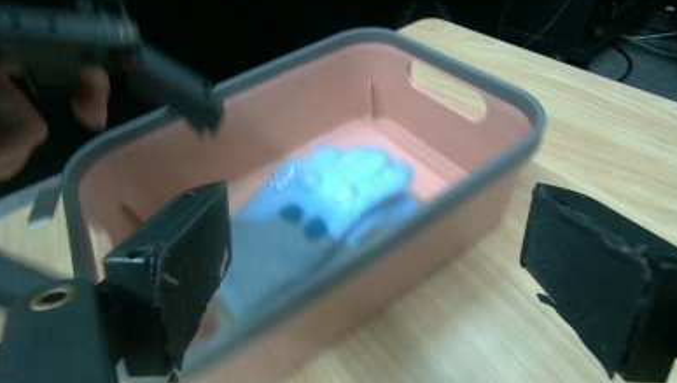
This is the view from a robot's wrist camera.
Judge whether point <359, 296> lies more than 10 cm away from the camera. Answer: Yes.
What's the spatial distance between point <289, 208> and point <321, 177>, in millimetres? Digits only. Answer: 28
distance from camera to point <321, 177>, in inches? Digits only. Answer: 9.0
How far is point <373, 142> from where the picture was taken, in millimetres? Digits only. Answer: 354
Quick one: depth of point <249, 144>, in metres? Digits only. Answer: 0.329
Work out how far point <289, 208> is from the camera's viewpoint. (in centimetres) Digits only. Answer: 21.7
